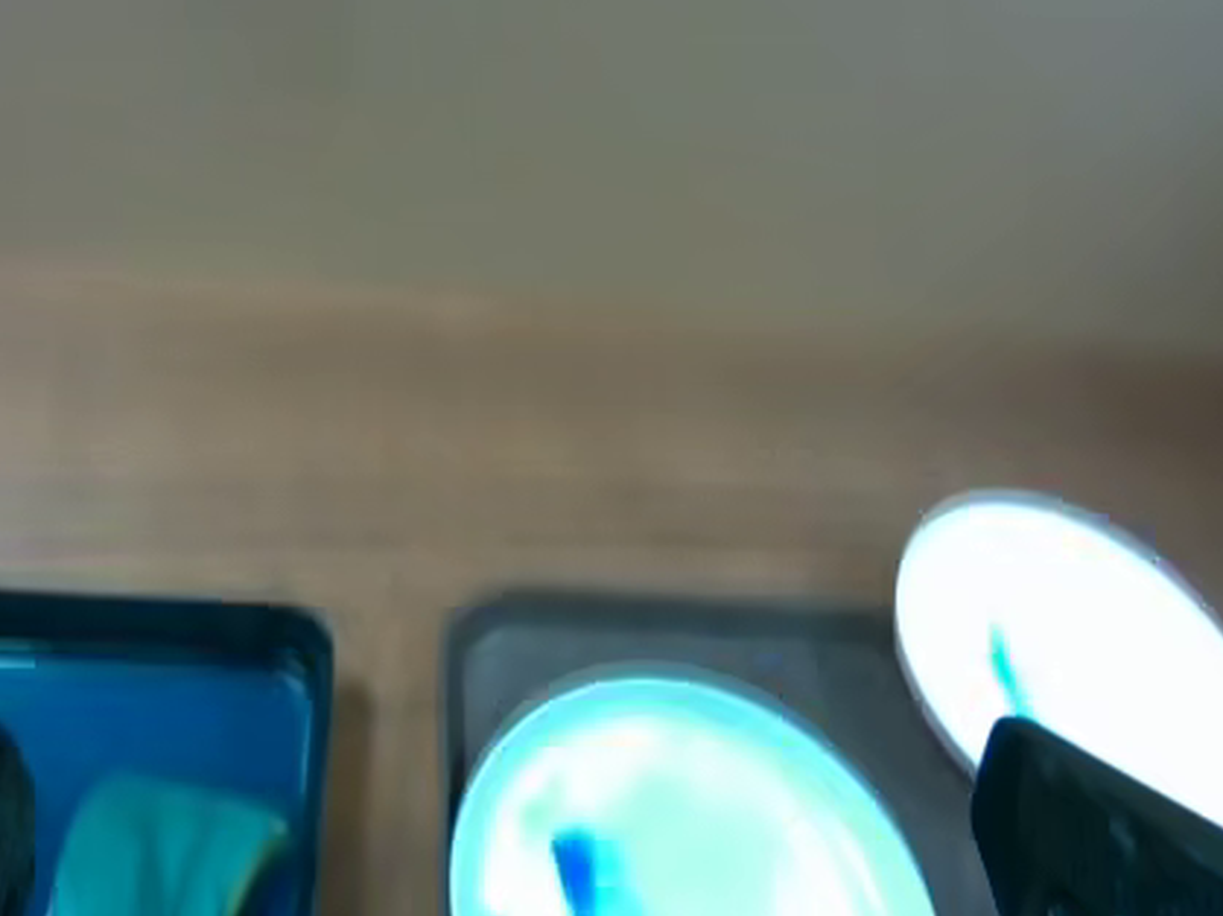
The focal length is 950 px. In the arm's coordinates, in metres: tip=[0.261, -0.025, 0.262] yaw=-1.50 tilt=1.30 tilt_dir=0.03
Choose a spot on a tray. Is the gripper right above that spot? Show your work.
Tray: at (173, 689)
Going straight down, the gripper lands: below the picture
Offset right in the picture ≈ -0.095 m
Offset up in the picture ≈ 0.174 m
Picture right, in the arm's axes = (cos(yaw), sin(yaw)) = (cos(-1.50), sin(-1.50)) = (0.071, -0.997)
Picture up, in the arm's axes = (-sin(yaw), cos(yaw)) = (0.997, 0.071)
Move = offset right · picture right + offset up · picture up = -0.095 · (0.071, -0.997) + 0.174 · (0.997, 0.071) = (0.167, 0.107) m
Target = tip + move = (0.261, -0.025) + (0.167, 0.107) = (0.428, 0.082) m
Distance to move = √(0.167² + 0.107²) = 0.198 m
Lined up (within 0.02 m)? 0.198 ≥ 0.02, so no
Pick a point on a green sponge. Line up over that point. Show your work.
Green sponge: at (167, 850)
Going straight down, the gripper lands: below the picture
Offset right in the picture ≈ -0.075 m
Offset up in the picture ≈ 0.095 m
Picture right, in the arm's axes = (cos(yaw), sin(yaw)) = (cos(-1.50), sin(-1.50)) = (0.071, -0.997)
Picture up, in the arm's axes = (-sin(yaw), cos(yaw)) = (0.997, 0.071)
Move = offset right · picture right + offset up · picture up = -0.075 · (0.071, -0.997) + 0.095 · (0.997, 0.071) = (0.089, 0.082) m
Target = tip + move = (0.261, -0.025) + (0.089, 0.082) = (0.350, 0.057) m
Distance to move = √(0.089² + 0.082²) = 0.121 m
Lined up before the move (within 0.02 m)? 0.121 ≥ 0.02, so no
